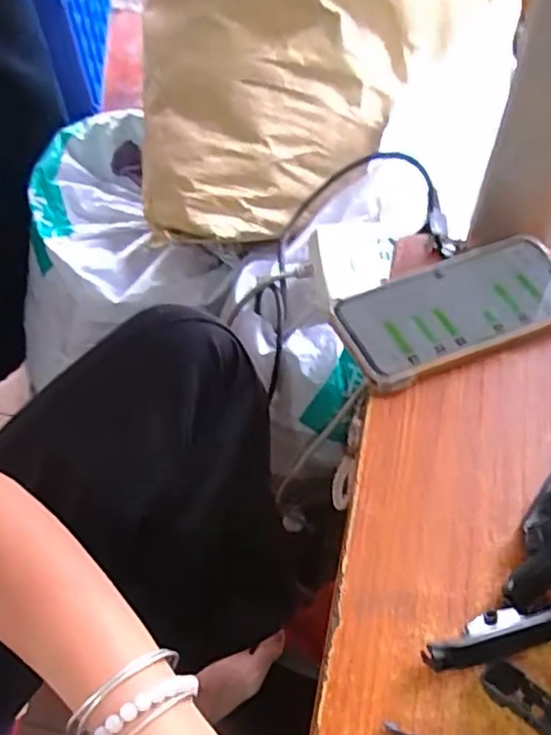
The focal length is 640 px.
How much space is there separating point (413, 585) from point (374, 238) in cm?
39.5

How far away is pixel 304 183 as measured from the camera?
2.241 ft

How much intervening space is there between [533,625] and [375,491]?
115mm

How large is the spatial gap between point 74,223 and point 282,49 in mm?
283

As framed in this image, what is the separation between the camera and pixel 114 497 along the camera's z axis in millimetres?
384

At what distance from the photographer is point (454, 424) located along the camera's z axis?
41.0 centimetres

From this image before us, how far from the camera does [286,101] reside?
68.5cm

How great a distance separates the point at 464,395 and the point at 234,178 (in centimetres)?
36.7

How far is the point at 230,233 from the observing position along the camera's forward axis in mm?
680

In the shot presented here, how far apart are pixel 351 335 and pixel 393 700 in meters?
0.248

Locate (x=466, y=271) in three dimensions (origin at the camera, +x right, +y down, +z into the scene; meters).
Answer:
(0.137, -0.059, 0.486)

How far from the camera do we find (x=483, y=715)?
0.291m

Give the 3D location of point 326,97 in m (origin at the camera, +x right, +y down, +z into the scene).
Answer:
(0.048, -0.240, 0.677)

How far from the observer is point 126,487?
38.2cm

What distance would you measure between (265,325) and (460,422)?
0.909 feet

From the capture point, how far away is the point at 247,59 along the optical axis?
68.7 centimetres

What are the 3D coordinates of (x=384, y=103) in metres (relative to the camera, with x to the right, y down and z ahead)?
(0.104, -0.239, 0.689)

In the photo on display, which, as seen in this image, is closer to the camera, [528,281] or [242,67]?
[528,281]

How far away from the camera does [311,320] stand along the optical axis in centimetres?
63.5
